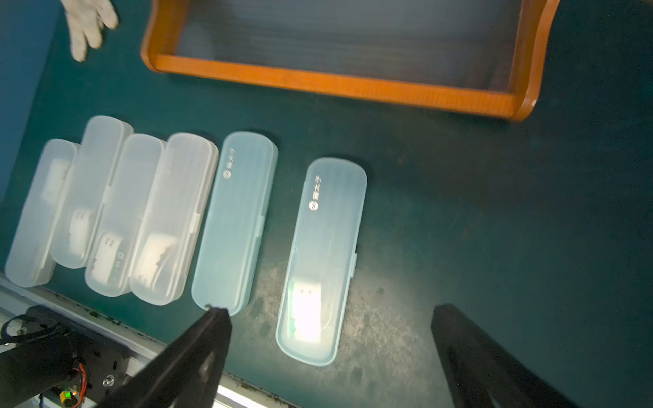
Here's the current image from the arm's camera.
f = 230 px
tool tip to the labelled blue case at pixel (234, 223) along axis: 18.2 cm
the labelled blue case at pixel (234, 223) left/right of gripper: left
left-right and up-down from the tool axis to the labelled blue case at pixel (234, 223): left: 11.7 cm, down: 7.0 cm
